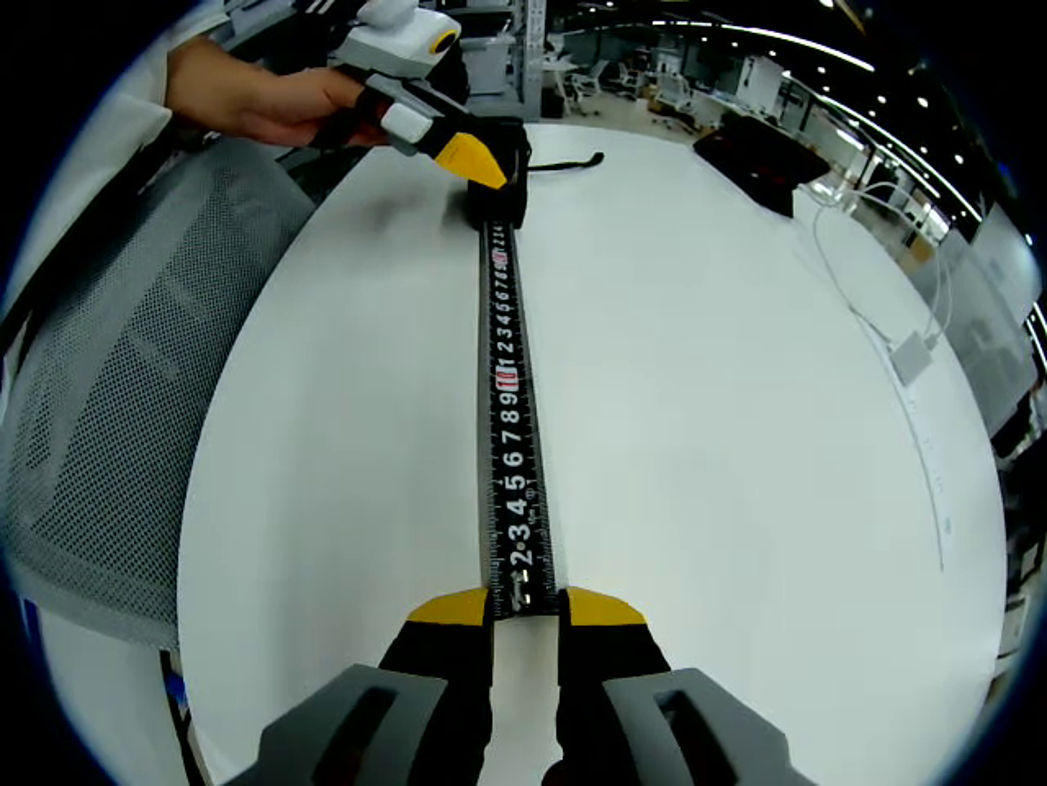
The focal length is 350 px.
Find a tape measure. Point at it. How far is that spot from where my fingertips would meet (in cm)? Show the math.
Where the fingertips would meet: pixel (539, 574), depth: about 12.5 cm
Tape measure: pixel (521, 580), depth: about 11.0 cm
Ahead = object depth - fingertip depth = 11.0 - 12.5 = -1.5 cm
Right of the fingertips: about -0.7 cm
Down from the fingertips: about -0.5 cm
Straight-line distance = sqrt(ahead^2 + right^2 + down^2) = sqrt((-1.5)^2 + (-0.7)^2 + (-0.5)^2) = 1.7 cm
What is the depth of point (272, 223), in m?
0.240
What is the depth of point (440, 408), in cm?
16.4
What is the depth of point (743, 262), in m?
0.243
